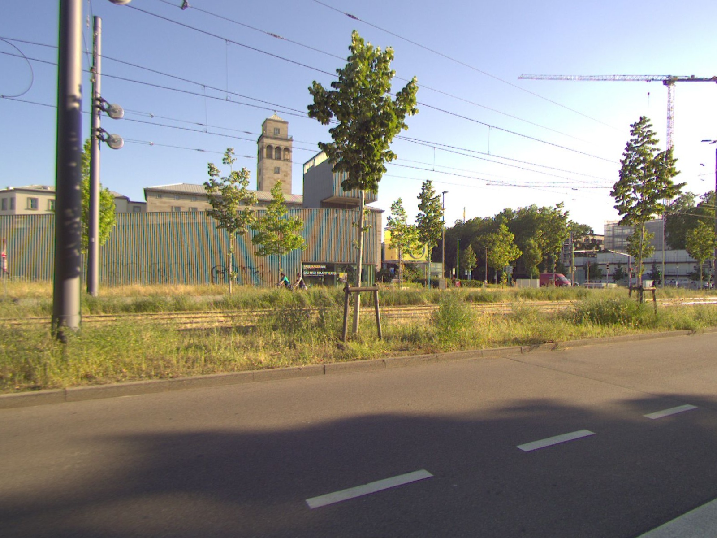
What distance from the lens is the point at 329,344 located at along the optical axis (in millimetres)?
7648

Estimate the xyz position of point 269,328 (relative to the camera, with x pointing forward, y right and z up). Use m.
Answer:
(9.57, -1.89, -1.23)

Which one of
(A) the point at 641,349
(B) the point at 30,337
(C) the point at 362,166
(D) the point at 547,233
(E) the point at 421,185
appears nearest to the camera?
(B) the point at 30,337

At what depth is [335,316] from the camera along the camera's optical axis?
9457 mm

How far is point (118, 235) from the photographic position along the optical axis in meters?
34.3

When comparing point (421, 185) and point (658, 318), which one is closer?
point (658, 318)

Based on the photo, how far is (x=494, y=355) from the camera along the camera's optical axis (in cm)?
756

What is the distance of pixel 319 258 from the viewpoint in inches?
1612

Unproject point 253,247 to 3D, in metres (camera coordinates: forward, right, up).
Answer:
(38.41, -9.02, 1.78)

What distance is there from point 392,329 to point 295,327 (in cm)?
220

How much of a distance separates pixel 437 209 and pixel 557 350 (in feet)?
48.5

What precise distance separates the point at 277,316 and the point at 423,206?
1430cm

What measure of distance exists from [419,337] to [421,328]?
2.29 feet

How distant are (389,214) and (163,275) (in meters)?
19.2

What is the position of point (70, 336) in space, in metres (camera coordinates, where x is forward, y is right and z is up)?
(5.96, -3.76, -0.85)

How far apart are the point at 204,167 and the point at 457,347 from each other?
13.8 metres

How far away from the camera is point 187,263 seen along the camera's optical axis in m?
36.2

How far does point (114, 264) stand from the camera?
34016 mm

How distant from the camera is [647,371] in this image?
651 cm

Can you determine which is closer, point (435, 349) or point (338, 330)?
point (435, 349)

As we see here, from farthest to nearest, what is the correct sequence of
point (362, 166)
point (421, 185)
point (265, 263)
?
point (265, 263), point (421, 185), point (362, 166)

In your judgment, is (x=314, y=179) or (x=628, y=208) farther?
(x=314, y=179)

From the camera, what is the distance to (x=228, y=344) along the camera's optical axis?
7.52 m
